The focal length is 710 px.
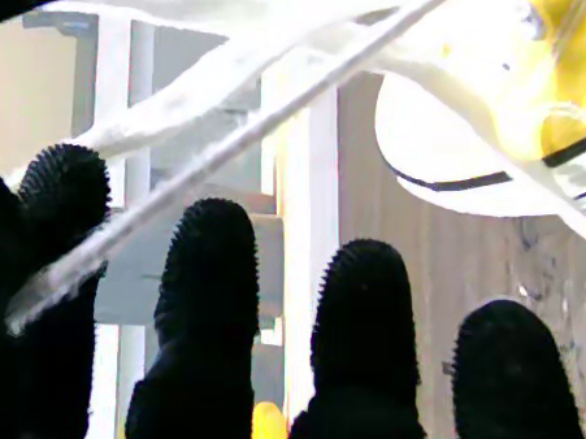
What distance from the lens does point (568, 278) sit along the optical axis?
0.696 ft

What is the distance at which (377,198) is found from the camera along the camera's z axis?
37.3 centimetres

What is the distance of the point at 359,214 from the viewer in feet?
1.316

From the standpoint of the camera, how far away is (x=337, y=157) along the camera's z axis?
1.454 ft

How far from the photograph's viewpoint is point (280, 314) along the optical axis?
46.7 centimetres

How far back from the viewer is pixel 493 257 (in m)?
0.253

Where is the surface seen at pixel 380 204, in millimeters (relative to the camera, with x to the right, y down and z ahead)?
(41, -8, 368)

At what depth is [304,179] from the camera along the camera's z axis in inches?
17.98

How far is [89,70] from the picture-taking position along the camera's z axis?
479mm

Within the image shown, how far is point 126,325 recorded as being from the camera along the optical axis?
0.457m

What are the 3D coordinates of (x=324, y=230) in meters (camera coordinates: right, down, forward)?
(0.016, 0.006, 0.447)

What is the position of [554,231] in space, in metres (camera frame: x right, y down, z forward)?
(0.071, 0.003, 0.218)
